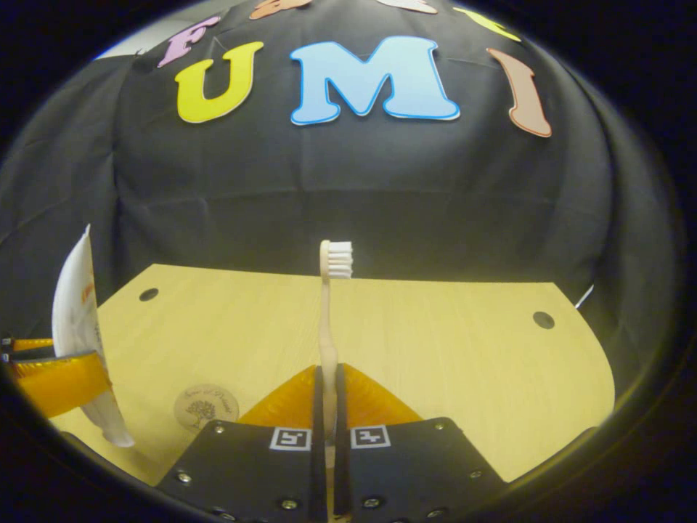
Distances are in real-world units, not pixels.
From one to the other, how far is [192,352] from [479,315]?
47.9 centimetres

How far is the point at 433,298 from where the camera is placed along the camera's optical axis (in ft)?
1.340

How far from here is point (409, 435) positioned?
2.27 inches

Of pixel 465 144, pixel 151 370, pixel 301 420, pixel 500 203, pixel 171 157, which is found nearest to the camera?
pixel 301 420

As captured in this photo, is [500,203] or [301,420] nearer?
[301,420]

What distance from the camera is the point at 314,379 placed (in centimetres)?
11.4

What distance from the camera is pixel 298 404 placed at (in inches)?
3.43

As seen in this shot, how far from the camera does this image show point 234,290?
1.383 ft

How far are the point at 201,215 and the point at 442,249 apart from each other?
2.094 ft

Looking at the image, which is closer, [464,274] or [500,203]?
[500,203]

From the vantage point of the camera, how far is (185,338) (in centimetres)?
29.0

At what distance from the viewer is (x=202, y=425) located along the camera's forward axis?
0.160 m

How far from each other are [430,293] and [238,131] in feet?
2.007

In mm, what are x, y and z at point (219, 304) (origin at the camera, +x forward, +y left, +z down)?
(379, 240, 91)

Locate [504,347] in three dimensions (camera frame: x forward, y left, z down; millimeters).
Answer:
(278, -248, 147)

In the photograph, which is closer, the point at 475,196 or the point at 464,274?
the point at 475,196

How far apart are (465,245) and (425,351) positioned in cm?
31.0

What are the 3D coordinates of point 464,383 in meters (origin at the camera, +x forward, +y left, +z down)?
(0.234, -0.155, 0.176)

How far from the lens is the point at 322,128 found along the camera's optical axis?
1.388 feet

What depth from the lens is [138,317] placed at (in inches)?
12.11

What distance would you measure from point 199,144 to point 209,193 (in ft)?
0.565

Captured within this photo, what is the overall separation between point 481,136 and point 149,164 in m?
0.939

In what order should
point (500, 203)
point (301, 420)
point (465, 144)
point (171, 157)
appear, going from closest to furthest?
point (301, 420) → point (465, 144) → point (500, 203) → point (171, 157)
